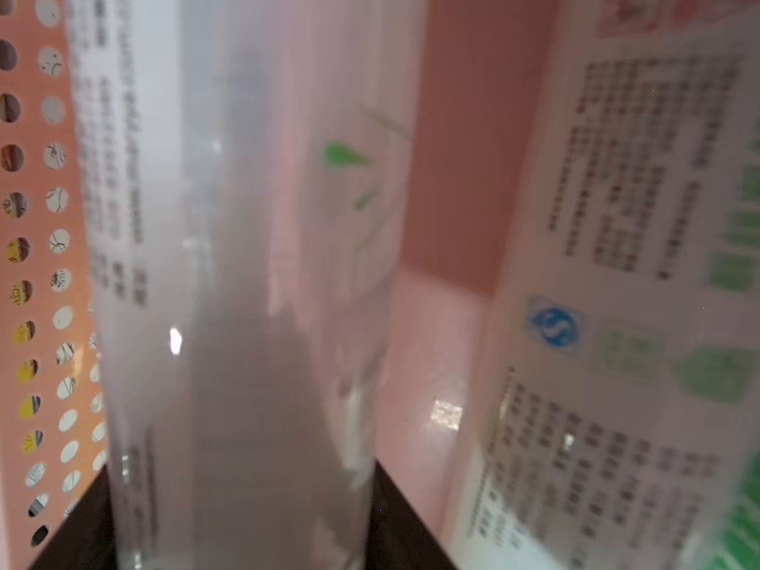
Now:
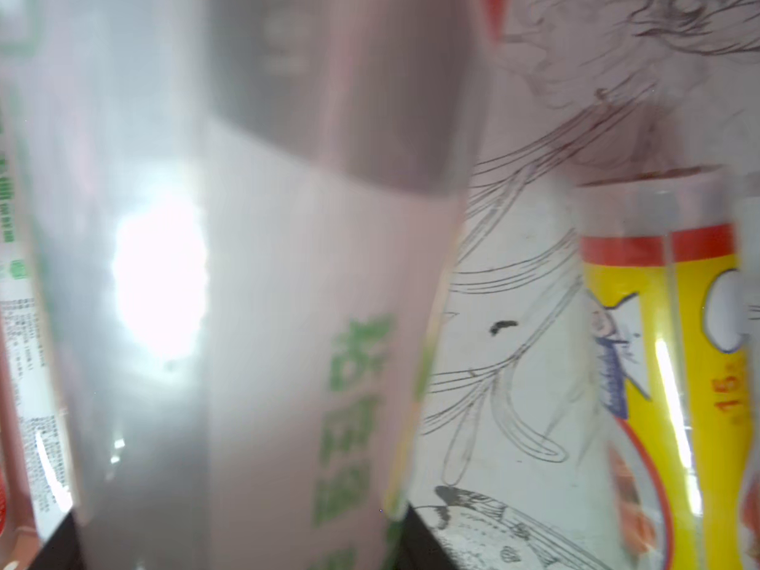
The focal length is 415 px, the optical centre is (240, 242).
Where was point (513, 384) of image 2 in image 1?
out of view
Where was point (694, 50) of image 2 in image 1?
out of view
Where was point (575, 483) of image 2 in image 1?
out of view
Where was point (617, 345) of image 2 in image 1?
out of view
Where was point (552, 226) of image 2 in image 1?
out of view
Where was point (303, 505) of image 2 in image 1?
moved
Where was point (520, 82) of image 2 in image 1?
out of view
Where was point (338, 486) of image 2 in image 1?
moved
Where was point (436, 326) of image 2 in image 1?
out of view
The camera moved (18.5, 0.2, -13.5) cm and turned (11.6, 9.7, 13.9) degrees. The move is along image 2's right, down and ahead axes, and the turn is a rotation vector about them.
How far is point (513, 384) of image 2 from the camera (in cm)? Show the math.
Same point in image 1: out of view, so can't triangulate
Depth ≈ 18.5 cm
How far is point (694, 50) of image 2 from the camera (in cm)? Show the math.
Same point in image 1: out of view, so can't triangulate
Depth ≈ 15.2 cm
